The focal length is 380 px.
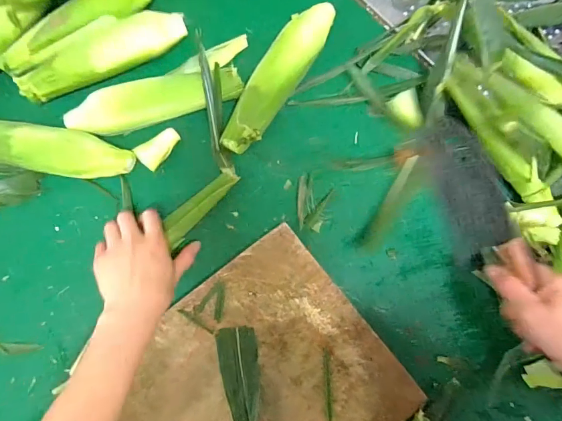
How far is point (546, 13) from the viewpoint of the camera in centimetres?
52.9

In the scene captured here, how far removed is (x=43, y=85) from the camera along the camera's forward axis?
477mm

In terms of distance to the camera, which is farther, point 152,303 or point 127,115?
point 127,115

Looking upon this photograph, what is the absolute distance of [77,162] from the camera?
1.484 feet

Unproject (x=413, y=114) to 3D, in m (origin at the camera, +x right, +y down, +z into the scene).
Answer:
(0.171, -0.125, 0.497)

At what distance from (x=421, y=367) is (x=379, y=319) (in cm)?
6.9

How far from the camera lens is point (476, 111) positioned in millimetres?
458

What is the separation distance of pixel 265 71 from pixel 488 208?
0.996 feet

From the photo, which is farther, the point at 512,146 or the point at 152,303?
the point at 512,146

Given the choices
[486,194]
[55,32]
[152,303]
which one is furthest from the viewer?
[55,32]

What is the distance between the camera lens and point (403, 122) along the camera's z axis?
1.640 feet

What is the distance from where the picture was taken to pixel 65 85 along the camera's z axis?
485 millimetres

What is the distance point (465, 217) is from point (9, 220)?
566 millimetres

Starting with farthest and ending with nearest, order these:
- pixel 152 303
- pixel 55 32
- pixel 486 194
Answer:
pixel 55 32
pixel 486 194
pixel 152 303

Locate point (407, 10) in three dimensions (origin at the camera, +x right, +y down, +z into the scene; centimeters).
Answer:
(18.0, -28.6, 54.3)

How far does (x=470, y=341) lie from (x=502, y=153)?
23.0cm

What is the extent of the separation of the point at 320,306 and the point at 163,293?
18.3 cm

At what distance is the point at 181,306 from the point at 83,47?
356 millimetres

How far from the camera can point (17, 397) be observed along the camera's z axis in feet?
1.42

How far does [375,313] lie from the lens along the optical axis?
1.537ft

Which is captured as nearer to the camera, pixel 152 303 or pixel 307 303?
pixel 152 303

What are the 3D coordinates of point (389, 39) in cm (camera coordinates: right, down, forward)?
(14.2, -22.4, 49.7)

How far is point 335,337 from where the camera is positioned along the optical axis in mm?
447
